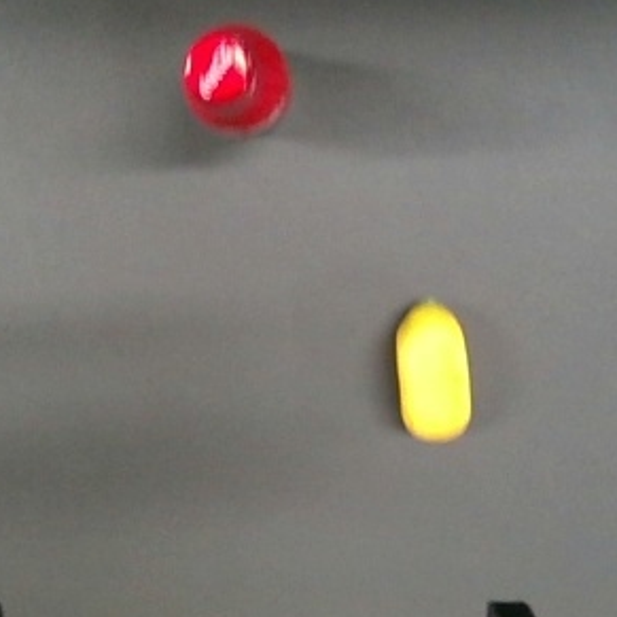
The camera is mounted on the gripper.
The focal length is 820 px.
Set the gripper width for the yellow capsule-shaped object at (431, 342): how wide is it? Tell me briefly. 40 millimeters, roughly.
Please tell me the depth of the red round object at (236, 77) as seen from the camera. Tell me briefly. Its depth is about 328 millimeters.
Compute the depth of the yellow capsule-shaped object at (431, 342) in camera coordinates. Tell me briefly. Approximately 485 millimeters.
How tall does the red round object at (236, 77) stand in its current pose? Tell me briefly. Its top is 174 millimeters up.
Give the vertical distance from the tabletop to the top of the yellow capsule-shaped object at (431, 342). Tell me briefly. Its top is 49 millimeters up.
